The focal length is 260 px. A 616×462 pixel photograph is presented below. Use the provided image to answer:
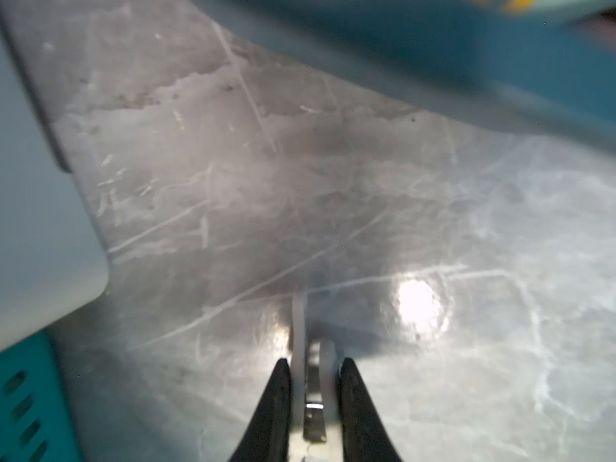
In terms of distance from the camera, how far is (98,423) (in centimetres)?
12.7

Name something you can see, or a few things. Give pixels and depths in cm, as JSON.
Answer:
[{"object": "pale clothespin", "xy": [327, 367], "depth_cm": 9.4}]

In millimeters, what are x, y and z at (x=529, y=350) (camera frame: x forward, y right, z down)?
(96, 84, 42)

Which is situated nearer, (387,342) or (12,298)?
(12,298)

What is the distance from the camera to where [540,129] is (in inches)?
3.02

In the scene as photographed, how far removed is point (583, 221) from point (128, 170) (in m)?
0.157

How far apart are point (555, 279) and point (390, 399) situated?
7.5cm

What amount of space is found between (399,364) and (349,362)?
1.06 inches

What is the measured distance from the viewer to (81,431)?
0.425 feet

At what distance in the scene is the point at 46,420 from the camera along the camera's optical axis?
111mm

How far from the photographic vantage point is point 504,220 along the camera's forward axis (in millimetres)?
85

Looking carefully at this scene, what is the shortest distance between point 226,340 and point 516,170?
0.395ft

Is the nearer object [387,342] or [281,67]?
[281,67]

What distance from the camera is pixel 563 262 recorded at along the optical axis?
8.7cm

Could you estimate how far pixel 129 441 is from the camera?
128mm

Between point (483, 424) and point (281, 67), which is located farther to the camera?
point (483, 424)

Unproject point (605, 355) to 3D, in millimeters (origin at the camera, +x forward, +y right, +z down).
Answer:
(94, 111, 43)

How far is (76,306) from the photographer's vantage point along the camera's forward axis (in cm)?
9.7
